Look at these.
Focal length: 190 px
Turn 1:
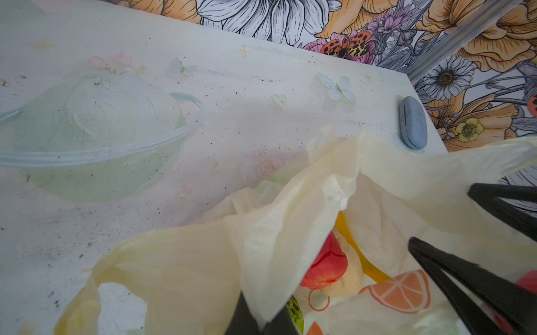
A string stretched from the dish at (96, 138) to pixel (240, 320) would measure 0.307 meters.
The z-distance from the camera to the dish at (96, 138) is 0.259 meters.
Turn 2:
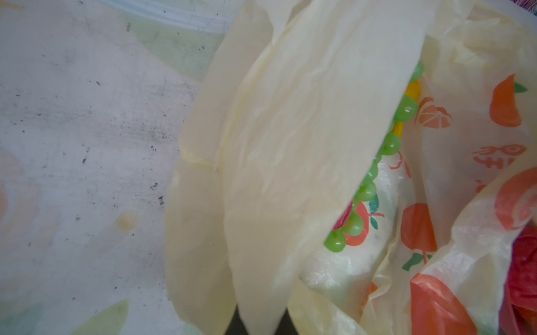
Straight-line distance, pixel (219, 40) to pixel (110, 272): 0.193 meters.
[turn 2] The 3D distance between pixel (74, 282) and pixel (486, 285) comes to 0.260 meters.
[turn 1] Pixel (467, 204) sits 0.170 meters from the camera.
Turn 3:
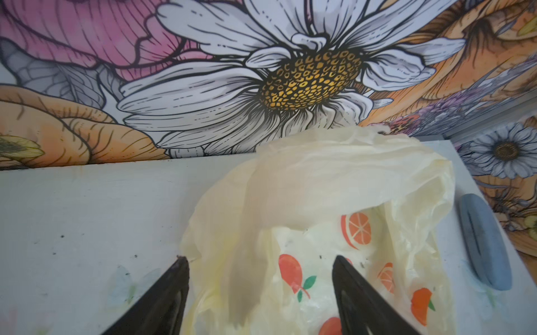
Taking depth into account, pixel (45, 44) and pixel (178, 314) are 0.151 meters apart.
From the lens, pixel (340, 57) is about 0.169 meters away.
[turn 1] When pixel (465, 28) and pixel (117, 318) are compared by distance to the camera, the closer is pixel (117, 318).
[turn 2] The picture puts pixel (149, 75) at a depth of 0.155 meters.
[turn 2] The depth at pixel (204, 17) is 0.180 meters.
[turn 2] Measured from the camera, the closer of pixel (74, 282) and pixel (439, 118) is pixel (74, 282).
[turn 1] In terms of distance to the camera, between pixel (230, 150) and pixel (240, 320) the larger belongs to pixel (230, 150).
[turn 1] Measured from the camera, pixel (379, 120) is 0.492 meters away.
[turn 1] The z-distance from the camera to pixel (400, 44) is 0.564 meters.
